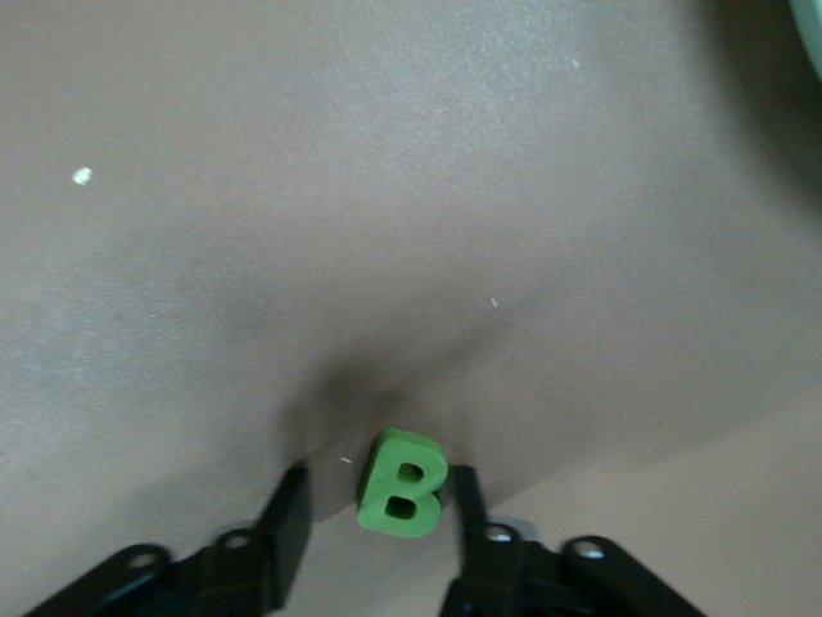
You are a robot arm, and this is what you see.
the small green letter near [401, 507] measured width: 2.0 cm
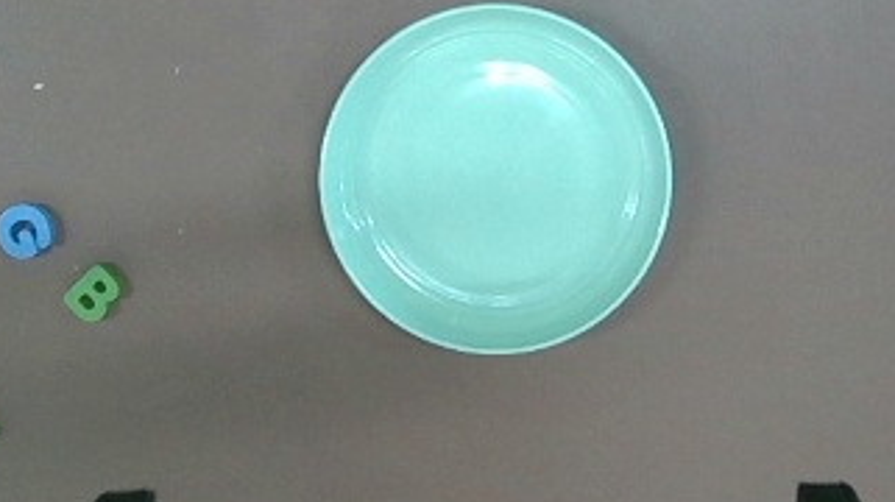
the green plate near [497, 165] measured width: 19.6 cm
